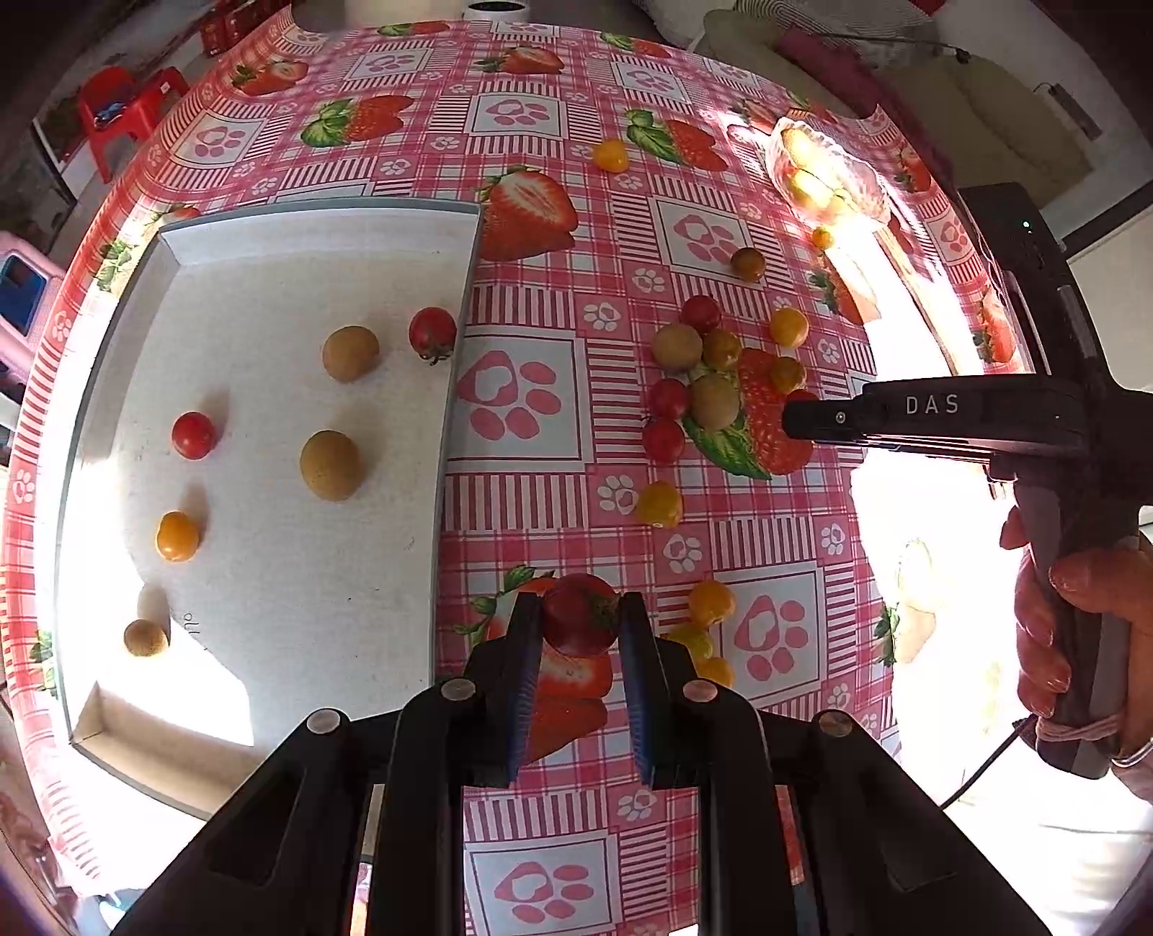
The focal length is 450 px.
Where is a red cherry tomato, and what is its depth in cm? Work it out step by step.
Pixel: (662, 440)
Edges: (663, 417), (663, 464)
Size in pixels = 464 - 417 = 47 px
Real size ≈ 2.1 cm
Depth = focal length * real size / size in pixels = 450 * 2.1 / 47 = 20.1 cm
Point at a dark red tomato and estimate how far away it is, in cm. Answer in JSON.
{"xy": [578, 622], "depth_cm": 10.8}
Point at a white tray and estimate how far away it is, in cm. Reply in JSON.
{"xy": [306, 599], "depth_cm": 15.4}
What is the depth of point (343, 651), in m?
0.15
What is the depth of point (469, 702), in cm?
7.1
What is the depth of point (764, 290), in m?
0.25
